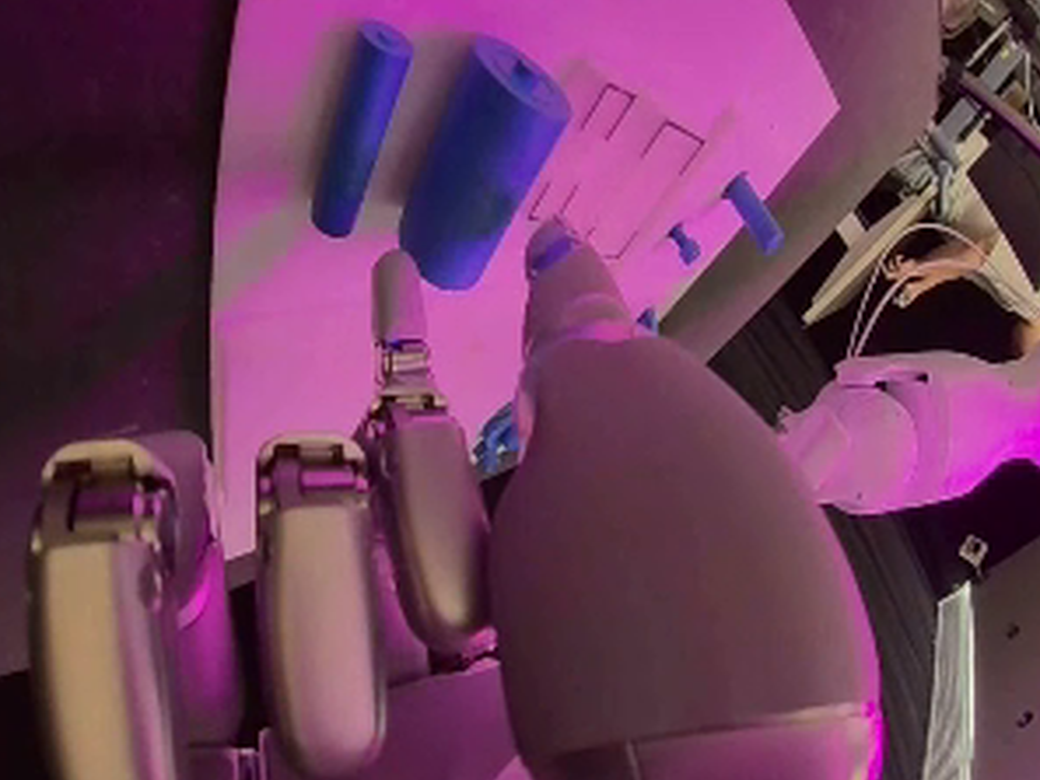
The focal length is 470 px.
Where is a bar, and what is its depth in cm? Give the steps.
Location: (355, 127)
Edge pixels: (329, 235), (388, 30)
Span in pixels = √((388 − 329)² + (235 − 30)²) = 213 px
Real span ≈ 5.0 cm
Distance = focal length × real span / span in pixels = 470 × 5.0 / 213 = 11.0 cm
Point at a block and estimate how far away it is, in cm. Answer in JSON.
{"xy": [481, 162], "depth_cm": 12.5}
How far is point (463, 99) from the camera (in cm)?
12.1
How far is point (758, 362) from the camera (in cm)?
179.0
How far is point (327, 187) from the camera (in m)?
0.122
